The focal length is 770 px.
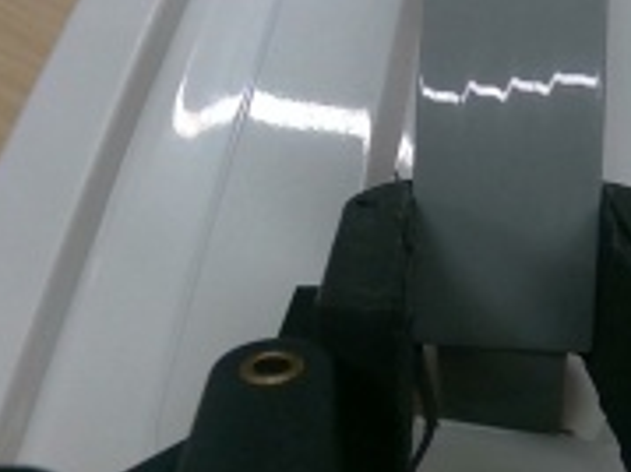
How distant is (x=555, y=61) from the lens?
9.4cm

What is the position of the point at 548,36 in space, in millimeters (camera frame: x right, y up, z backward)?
(30, 26, -95)

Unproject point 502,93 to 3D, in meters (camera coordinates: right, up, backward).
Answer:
(0.024, 0.018, -0.095)

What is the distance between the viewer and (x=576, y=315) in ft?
0.301

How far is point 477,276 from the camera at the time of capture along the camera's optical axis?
0.310 feet

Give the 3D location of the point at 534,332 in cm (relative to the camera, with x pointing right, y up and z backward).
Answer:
(2.7, -1.2, -9.3)

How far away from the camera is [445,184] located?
0.096 m

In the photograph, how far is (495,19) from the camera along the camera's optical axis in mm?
97

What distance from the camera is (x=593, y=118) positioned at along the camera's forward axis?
91mm

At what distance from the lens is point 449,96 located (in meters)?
0.097

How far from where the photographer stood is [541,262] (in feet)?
0.303

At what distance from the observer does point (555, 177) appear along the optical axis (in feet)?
0.302
